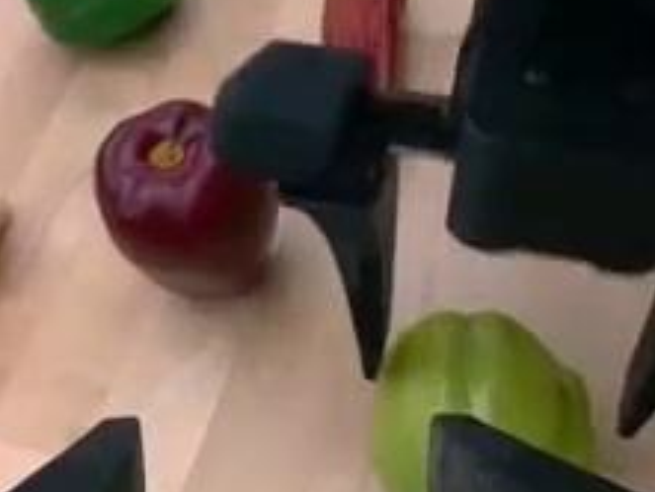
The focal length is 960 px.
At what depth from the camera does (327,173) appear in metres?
0.273

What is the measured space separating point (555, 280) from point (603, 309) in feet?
0.071

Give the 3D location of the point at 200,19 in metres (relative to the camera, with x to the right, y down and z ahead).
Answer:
(-0.069, -0.120, 0.512)

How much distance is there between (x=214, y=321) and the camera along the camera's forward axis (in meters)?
0.408

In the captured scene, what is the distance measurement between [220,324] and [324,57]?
153 millimetres

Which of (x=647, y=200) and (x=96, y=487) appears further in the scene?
(x=647, y=200)

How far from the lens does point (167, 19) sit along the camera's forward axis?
0.515 meters

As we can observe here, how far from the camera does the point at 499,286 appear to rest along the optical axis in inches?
15.80

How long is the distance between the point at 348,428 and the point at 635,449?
0.103 meters

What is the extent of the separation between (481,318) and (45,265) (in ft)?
0.680

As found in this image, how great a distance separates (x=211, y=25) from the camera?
1.665 ft

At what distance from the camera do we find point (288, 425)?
0.378 meters

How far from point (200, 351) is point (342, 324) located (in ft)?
0.198

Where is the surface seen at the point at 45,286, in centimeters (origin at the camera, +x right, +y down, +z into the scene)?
(-13.0, 1.8, 42.9)

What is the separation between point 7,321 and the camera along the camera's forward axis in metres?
0.422

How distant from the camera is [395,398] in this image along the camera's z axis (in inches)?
12.84

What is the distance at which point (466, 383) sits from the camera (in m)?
0.320

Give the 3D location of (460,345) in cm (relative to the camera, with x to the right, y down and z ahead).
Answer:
(4.3, 3.4, 33.0)
